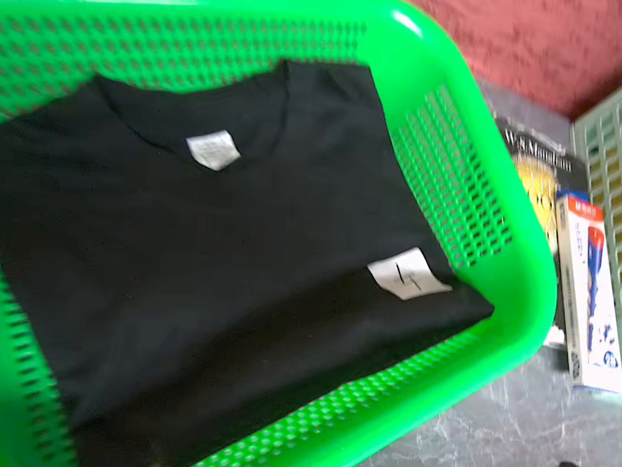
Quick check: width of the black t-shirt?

My estimate is 10.8in.

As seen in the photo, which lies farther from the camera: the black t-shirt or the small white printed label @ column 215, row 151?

The small white printed label is the farther one.

